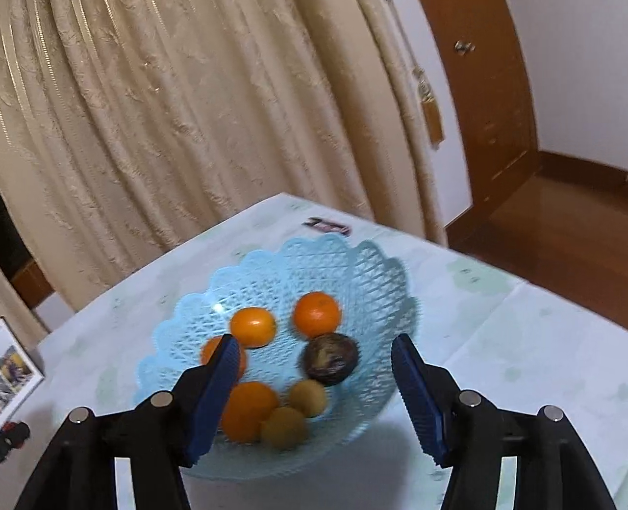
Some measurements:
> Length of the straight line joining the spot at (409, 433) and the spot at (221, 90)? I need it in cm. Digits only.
83.1
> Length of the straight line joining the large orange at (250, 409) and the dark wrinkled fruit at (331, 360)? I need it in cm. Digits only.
6.1
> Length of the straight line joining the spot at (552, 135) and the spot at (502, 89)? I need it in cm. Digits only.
63.6
